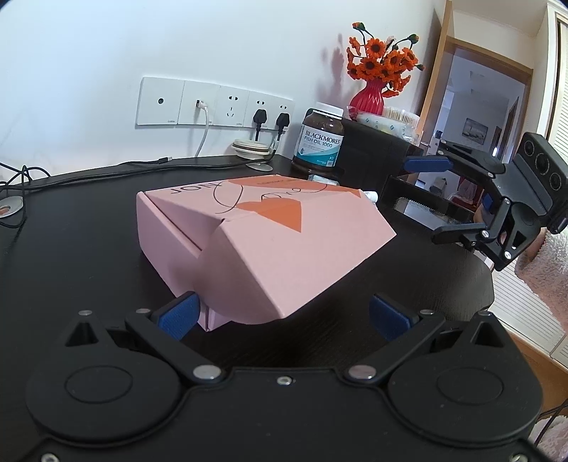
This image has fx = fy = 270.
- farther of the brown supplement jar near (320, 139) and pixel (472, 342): the brown supplement jar near (320, 139)
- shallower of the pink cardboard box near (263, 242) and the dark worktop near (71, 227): the pink cardboard box
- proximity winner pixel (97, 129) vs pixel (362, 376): pixel (362, 376)
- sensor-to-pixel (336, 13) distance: 597 millimeters
